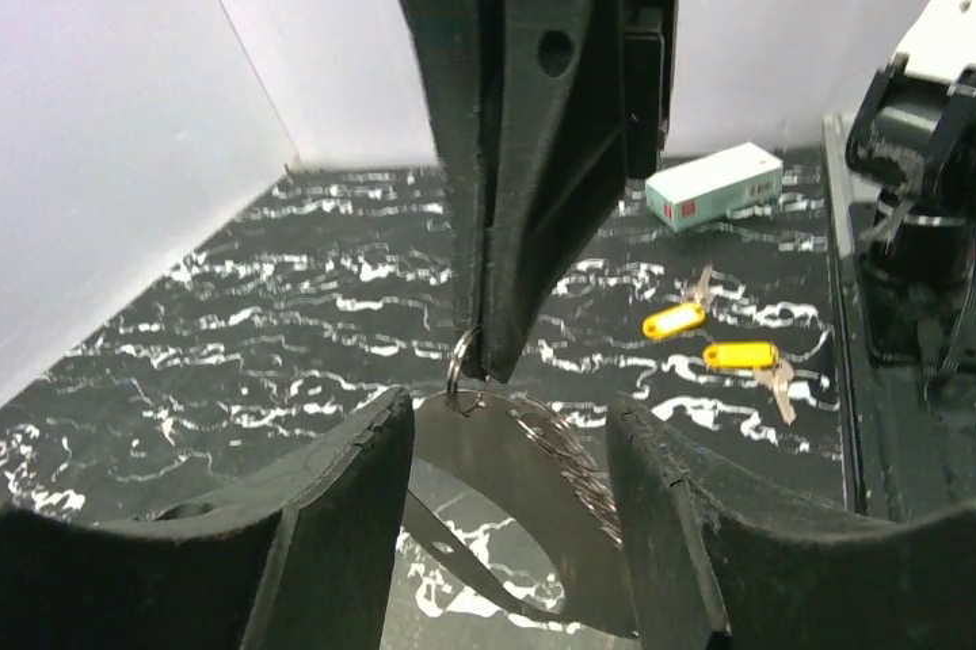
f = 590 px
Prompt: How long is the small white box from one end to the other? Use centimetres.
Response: 12.5 cm

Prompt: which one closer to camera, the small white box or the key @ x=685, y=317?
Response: the key

